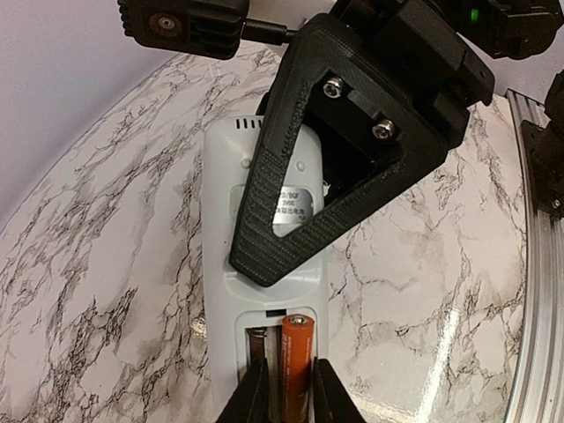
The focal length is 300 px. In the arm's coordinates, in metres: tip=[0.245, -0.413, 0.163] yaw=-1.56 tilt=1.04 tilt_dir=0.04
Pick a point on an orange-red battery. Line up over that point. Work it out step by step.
Orange-red battery: at (297, 361)
Going straight down, the gripper lands at: (290, 372)
Gap right in the image: about 0.002 m
Gap up in the image: about 0.003 m
Image right, in the arm's axes = (cos(yaw), sin(yaw)) = (cos(-1.56), sin(-1.56)) = (0.011, -1.000)
Image up, in the arm's axes = (-sin(yaw), cos(yaw)) = (1.000, 0.011)
Move = gap right * image right + gap up * image up = 0.002 * (0.011, -1.000) + 0.003 * (1.000, 0.011) = (0.003, -0.002) m
Target = tip + move = (0.245, -0.413) + (0.003, -0.002) = (0.248, -0.415) m
Distance to move = sqrt(0.003^2 + (-0.002)^2) = 0.004 m
Lined up before the move (within 0.02 m)? 0.004 < 0.02, so yes
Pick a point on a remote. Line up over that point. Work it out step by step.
Remote: at (221, 265)
Going straight down, the gripper lands at: (290, 372)
Gap right in the image: about -0.021 m
Gap up in the image: about 0.030 m
Image right, in the arm's axes = (cos(yaw), sin(yaw)) = (cos(-1.56), sin(-1.56)) = (0.011, -1.000)
Image up, in the arm's axes = (-sin(yaw), cos(yaw)) = (1.000, 0.011)
Move = gap right * image right + gap up * image up = -0.021 * (0.011, -1.000) + 0.030 * (1.000, 0.011) = (0.030, 0.021) m
Target = tip + move = (0.245, -0.413) + (0.030, 0.021) = (0.275, -0.392) m
Distance to move = sqrt(0.030^2 + 0.021^2) = 0.037 m
Lined up before the move (within 0.02 m)? 0.037 >= 0.02, so no
